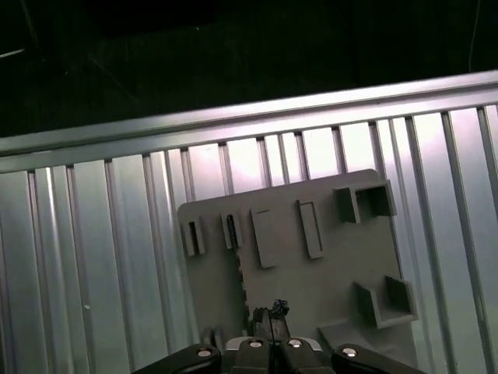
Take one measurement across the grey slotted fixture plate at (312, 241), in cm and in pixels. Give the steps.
Physical size ≈ 20.5 cm
Edge pixels: (194, 302), (396, 264)
Size in the image = √((396 − 194)² + (302 − 264)²) = 206 px
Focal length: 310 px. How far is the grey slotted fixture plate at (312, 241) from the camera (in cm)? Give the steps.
Depth = focal length × physical size ÷ size in the image = 310 × 20.5 ÷ 206 = 30.8 cm
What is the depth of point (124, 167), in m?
0.314
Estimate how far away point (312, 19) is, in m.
1.180
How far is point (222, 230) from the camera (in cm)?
30.6
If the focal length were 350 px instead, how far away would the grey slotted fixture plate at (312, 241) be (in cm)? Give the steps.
Depth = focal length × physical size ÷ size in the image = 350 × 20.5 ÷ 206 = 34.8 cm
